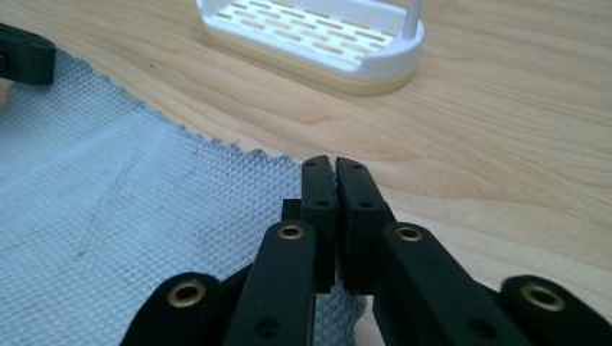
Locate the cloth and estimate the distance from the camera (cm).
x=108, y=195, 14 centimeters
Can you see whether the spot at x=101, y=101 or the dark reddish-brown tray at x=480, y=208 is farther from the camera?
I can't spot any dark reddish-brown tray.
